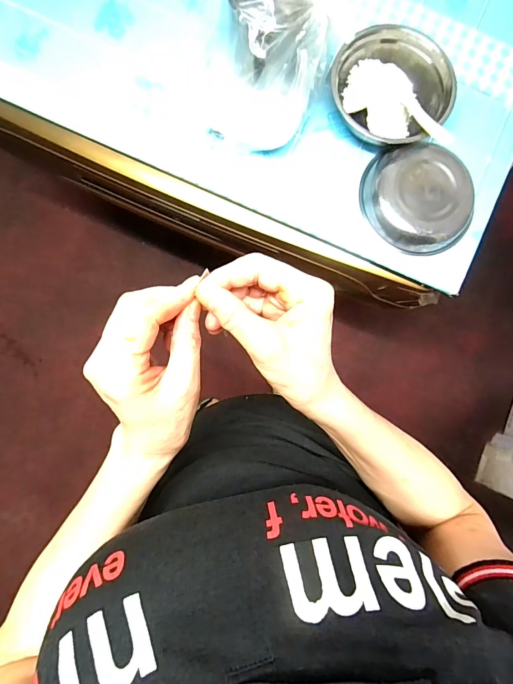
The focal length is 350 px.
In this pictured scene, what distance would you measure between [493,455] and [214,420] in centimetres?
131.9

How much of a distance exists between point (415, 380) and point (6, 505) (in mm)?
1531

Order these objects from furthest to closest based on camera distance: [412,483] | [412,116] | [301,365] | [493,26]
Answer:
1. [493,26]
2. [412,116]
3. [412,483]
4. [301,365]

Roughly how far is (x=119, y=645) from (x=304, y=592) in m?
0.093

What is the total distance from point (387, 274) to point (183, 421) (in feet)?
1.532

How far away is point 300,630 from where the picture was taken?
0.548 feet

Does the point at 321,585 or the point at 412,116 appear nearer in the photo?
the point at 321,585

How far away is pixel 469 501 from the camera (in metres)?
0.320

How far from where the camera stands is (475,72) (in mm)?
582

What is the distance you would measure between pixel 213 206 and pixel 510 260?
123.9 cm

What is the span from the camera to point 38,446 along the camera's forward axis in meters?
1.261

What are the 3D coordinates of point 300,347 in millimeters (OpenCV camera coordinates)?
(28, 4, 227)

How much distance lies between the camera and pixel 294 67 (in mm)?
467

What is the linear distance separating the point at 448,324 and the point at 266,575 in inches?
53.27

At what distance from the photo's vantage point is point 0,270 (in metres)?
1.263

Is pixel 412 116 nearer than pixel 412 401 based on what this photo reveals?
Yes

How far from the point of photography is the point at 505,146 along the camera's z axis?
0.570 m

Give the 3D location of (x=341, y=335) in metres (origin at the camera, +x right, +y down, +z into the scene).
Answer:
(0.319, -0.023, 1.319)

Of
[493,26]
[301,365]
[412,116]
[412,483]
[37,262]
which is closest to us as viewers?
[301,365]

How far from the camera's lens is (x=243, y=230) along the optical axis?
623 mm

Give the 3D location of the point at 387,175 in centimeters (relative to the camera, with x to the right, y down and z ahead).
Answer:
(19.8, -25.1, 53.0)

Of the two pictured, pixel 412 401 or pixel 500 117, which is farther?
pixel 412 401

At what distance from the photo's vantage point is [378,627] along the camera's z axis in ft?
0.528
